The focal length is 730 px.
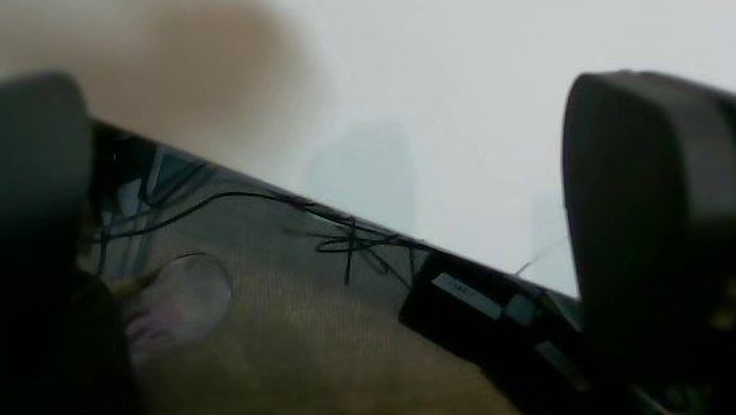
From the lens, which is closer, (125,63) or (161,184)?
(125,63)

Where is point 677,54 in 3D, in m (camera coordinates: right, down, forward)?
(0.072, -0.036, 0.171)

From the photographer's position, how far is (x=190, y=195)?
3.178 ft

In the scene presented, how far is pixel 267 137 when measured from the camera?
18.8 centimetres

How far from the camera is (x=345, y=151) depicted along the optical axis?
0.609 ft

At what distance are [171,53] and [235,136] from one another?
0.028 m

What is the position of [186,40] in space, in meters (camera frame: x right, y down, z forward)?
(-0.048, -0.044, 0.186)

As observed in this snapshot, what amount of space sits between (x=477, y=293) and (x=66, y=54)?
0.778 m

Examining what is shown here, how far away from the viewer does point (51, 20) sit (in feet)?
0.618

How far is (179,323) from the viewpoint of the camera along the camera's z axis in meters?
0.952

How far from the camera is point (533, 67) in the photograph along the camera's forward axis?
0.578 ft

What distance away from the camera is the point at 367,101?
0.183 m

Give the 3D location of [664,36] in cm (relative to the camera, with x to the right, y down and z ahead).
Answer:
(6.9, -4.0, 17.1)

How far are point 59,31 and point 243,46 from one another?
5.1 cm

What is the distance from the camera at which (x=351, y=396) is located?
3.210 feet

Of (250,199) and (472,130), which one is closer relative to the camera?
(472,130)

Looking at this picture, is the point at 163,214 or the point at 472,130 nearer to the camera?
the point at 472,130

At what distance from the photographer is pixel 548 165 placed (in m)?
0.179

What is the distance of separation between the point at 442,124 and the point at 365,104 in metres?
0.020

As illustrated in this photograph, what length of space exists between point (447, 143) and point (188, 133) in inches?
2.66

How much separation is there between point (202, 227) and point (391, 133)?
825mm
